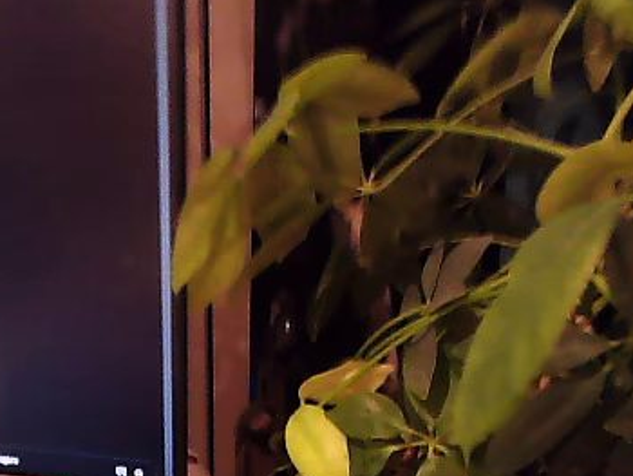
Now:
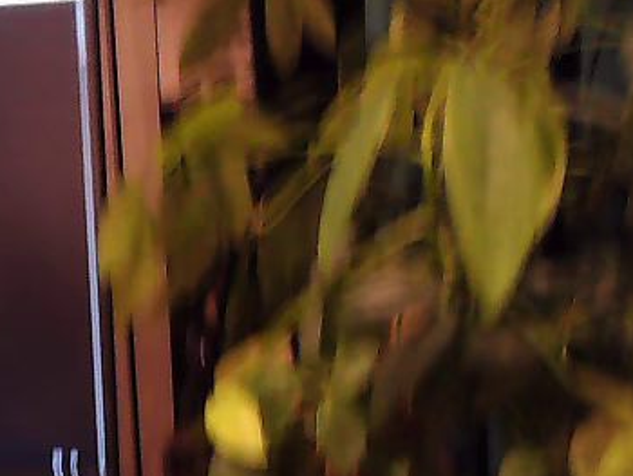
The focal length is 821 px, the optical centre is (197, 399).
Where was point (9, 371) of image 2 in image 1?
[67, 362]
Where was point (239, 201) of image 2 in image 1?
[347, 159]
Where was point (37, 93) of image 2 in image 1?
[106, 37]
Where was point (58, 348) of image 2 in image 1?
[123, 343]
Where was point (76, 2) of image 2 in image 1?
out of view
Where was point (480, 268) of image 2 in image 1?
out of view
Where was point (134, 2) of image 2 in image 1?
out of view
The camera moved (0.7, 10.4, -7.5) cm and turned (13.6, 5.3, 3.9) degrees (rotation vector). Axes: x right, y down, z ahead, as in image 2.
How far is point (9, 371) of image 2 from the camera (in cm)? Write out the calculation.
Same point in image 1: (67, 362)
Lens distortion: small
With the camera's turn undone = (67, 362) rotated by (-13.6, -5.3, -3.9) degrees = (-11, 572)
Parallax in y = 572 - 371 = 201 px
Pixels from centre = 572 - 399 = 173 px
Depth = (focal length × move down - pixels from centre × move ahead) / parallax = (821 × 10.4 - 173 × (-7.5)) / 201 = (8538.4 - (-1297.5)) / 201 = 9835.9 / 201 = 48.9 cm
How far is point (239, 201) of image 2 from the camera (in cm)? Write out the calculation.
Same point in image 1: (347, 159)
Lens distortion: small
With the camera's turn undone = (347, 159) rotated by (-13.6, -5.3, -3.9) degrees = (256, 355)
Parallax in y = 355 - 201 = 154 px
Pixels from centre = 355 - 399 = -44 px
Depth = (focal length × move down - pixels from centre × move ahead) / parallax = (821 × 10.4 - (-44) × (-7.5)) / 154 = (8538.4 - 330) / 154 = 8208.4 / 154 = 53.3 cm
